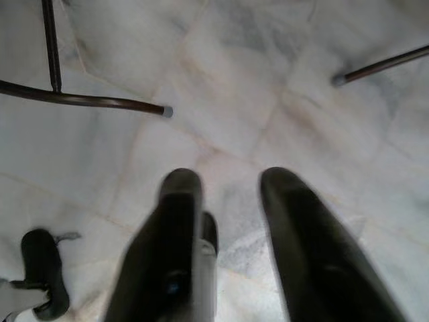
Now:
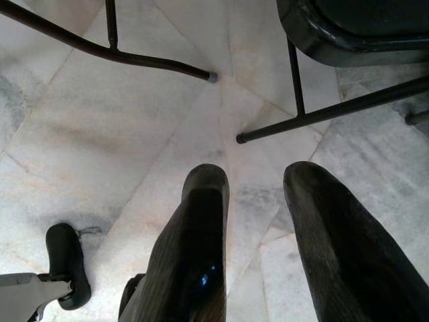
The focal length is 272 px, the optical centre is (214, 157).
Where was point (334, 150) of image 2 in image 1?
out of view
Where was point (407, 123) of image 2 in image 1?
out of view
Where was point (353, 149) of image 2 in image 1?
out of view
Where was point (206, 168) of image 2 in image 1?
on the gripper
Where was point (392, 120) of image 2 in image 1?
out of view
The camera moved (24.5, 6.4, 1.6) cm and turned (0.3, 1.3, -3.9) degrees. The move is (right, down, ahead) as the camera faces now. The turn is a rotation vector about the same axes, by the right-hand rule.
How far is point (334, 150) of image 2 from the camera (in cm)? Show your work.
Match in image 1: out of view, so can't triangulate
Depth by eye ≈ 67.7 cm
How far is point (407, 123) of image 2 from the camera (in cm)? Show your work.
Match in image 1: out of view, so can't triangulate
Depth by eye ≈ 69.2 cm
